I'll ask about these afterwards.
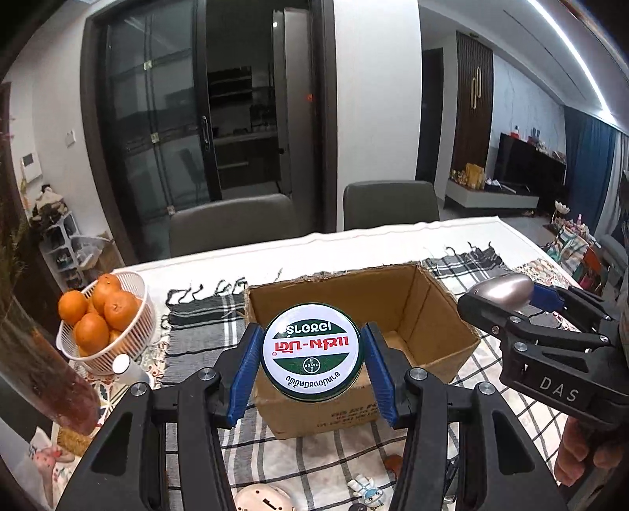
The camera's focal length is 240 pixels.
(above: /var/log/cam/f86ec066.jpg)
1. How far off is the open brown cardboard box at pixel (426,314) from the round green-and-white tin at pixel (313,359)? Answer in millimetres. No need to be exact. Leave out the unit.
261
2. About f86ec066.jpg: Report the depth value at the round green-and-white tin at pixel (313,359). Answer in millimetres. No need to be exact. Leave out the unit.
101
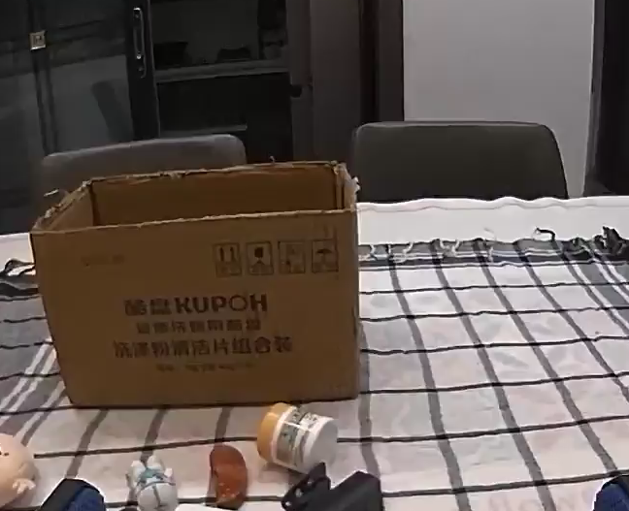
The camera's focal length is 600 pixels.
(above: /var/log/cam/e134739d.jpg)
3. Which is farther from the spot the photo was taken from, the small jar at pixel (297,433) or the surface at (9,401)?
surface at (9,401)
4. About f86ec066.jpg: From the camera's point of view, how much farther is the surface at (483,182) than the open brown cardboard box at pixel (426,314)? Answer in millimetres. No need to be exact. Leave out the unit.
1851
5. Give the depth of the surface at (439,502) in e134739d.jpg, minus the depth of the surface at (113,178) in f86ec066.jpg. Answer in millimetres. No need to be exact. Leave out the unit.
-791
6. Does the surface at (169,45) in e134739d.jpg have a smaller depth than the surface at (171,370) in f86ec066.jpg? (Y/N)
N.
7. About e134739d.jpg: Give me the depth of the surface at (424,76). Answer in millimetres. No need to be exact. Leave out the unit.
1639
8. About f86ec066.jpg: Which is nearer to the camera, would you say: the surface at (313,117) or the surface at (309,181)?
surface at (313,117)
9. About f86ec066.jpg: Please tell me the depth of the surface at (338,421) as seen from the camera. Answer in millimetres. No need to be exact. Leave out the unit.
231
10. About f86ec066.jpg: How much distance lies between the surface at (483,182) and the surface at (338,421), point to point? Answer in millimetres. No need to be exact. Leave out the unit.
2978
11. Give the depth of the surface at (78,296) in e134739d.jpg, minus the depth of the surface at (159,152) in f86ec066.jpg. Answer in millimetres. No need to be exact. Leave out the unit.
-746
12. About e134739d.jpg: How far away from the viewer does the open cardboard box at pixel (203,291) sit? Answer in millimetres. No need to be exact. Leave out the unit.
403
